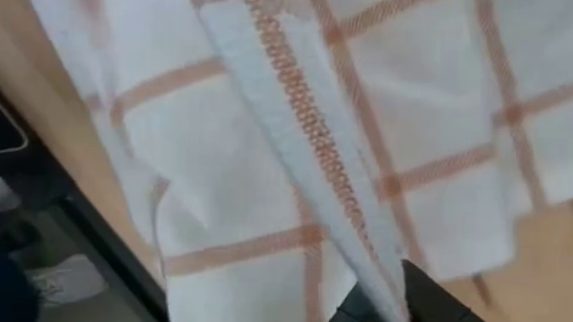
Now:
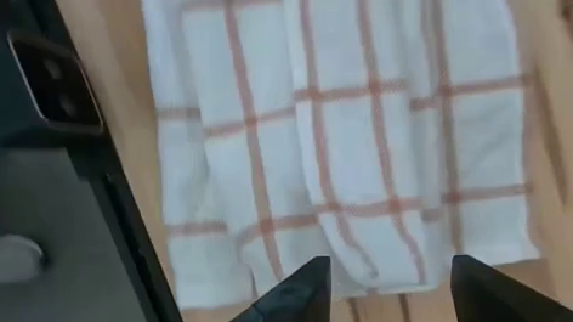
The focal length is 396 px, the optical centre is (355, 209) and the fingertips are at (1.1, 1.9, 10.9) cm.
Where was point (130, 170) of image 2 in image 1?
[85, 184]
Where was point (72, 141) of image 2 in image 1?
[4, 167]
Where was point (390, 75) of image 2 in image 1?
out of view
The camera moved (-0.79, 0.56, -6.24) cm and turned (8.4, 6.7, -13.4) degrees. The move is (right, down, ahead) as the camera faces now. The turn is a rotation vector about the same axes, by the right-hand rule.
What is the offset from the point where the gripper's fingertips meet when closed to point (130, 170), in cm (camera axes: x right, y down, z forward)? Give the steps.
Match in image 1: (85, 184)
Lens distortion: small
Corrected for the turn = (85, 184) rotated by (-8.4, -6.7, 13.4) degrees = (23, 169)
Shift in x = 23 − 130 = -107 px
Pixels from centre = 23 − 355 = -332 px
Depth = (focal length × move right − pixels from centre × move ahead) ÷ shift = (396 × (-0.79) − (-332) × (-6.24)) ÷ (-107) = (-312.84 − 2071.68) ÷ (-107) = -2384.52 ÷ (-107) = 22.3 cm
Right of the camera = (x − centre x) × depth ÷ focal length = (130 − 355) × 22.3 ÷ 396 = -12.7 cm
Down from the camera = (y − centre y) × depth ÷ focal length = (170 − 209) × 22.3 ÷ 396 = -2.2 cm
Offset = (right, down, depth) − fingertips = (-12.7, -2.2, 22.3) − (1.1, 1.9, 10.9) = (-13.8, -4.1, 11.4) cm
Would the fingertips close on that exact spot? no
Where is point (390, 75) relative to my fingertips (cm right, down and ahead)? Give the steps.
Match in image 1: out of view, so can't triangulate
Estimated depth ≈ 21.3 cm
Right of the camera = (x − centre x) × depth ÷ focal length = (390 − 355) × 21.3 ÷ 396 = 1.9 cm
Down from the camera = (y − centre y) × depth ÷ focal length = (75 − 209) × 21.3 ÷ 396 = -7.2 cm
Offset = (right, down, depth) − fingertips = (1.9, -7.2, 21.3) − (1.1, 1.9, 10.9) = (0.8, -9.1, 10.4) cm
Would the fingertips close on that exact spot? no
